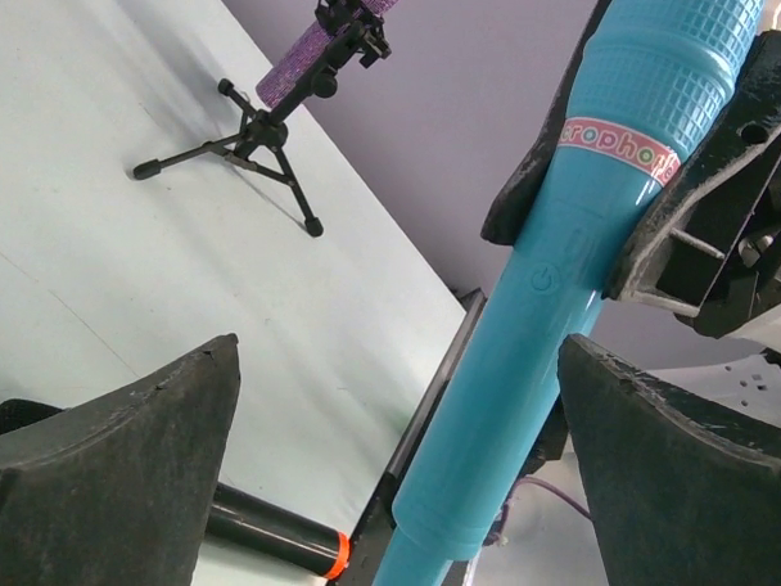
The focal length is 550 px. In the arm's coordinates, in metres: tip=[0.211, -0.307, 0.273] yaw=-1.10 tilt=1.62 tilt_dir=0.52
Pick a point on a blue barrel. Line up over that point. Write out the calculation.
Blue barrel: pixel (667, 49)
Where the gripper would land: (40, 572)
Error right in the image ≈ 0.016 m
Error up in the image ≈ 0.062 m
Image right, in the arm's axes = (cos(yaw), sin(yaw)) = (cos(-1.10), sin(-1.10)) = (0.454, -0.891)
Image up, in the arm's axes = (-sin(yaw), cos(yaw)) = (0.891, 0.454)
Move = error right × image right + error up × image up = 0.016 × (0.454, -0.891) + 0.062 × (0.891, 0.454) = (0.063, 0.014) m
Goal = tip + move = (0.211, -0.307) + (0.063, 0.014) = (0.274, -0.293) m
Length of the move = √(0.063² + 0.014²) = 0.065 m
Lined up before the move (within 0.02 m)? 0.065 ≥ 0.02, so no
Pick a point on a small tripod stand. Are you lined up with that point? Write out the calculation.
Small tripod stand: pixel (350, 21)
Where the gripper would land: (40, 572)
Error right in the image ≈ 0.016 m
Error up in the image ≈ 0.406 m
Image right, in the arm's axes = (cos(yaw), sin(yaw)) = (cos(-1.10), sin(-1.10)) = (0.454, -0.891)
Image up, in the arm's axes = (-sin(yaw), cos(yaw)) = (0.891, 0.454)
Move = error right × image right + error up × image up = 0.016 × (0.454, -0.891) + 0.406 × (0.891, 0.454) = (0.369, 0.170) m
Goal = tip + move = (0.211, -0.307) + (0.369, 0.170) = (0.580, -0.137) m
Length of the move = √(0.369² + 0.170²) = 0.406 m
Lined up (within 0.02 m)? 0.406 ≥ 0.02, so no
